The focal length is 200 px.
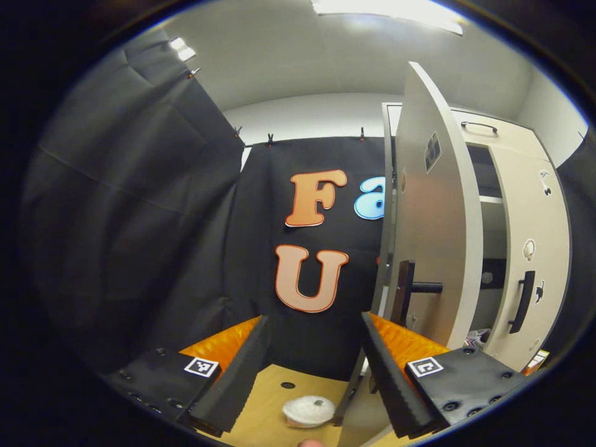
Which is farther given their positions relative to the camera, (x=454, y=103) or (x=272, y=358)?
(x=454, y=103)

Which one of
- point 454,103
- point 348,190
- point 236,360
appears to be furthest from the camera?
point 454,103

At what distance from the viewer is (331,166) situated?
91.1cm

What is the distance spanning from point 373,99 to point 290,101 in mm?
922

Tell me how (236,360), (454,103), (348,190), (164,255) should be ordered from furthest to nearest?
(454,103)
(348,190)
(164,255)
(236,360)

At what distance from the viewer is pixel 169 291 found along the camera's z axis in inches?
24.44

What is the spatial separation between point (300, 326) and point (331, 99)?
7.352ft

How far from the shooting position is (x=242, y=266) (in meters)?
0.844

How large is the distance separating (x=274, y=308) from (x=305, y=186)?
657 millimetres

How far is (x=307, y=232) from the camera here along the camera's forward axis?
2.818ft

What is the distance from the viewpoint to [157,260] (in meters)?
0.569

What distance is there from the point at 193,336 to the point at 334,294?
0.658 metres

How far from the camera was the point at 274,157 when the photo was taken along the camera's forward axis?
994 mm

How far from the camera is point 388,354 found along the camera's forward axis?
0.077m

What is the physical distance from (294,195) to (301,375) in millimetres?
1003

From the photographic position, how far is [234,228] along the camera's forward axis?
0.868 m

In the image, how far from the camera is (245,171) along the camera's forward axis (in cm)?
95.7

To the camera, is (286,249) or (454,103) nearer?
(286,249)

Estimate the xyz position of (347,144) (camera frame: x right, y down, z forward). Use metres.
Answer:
(0.247, -0.458, 0.919)

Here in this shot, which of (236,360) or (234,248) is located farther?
(234,248)

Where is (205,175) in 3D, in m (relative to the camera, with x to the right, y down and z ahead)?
(-0.404, -0.237, 0.776)

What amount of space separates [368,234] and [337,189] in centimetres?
26.4

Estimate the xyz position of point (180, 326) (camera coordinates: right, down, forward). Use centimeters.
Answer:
(-50.0, 47.3, 61.3)
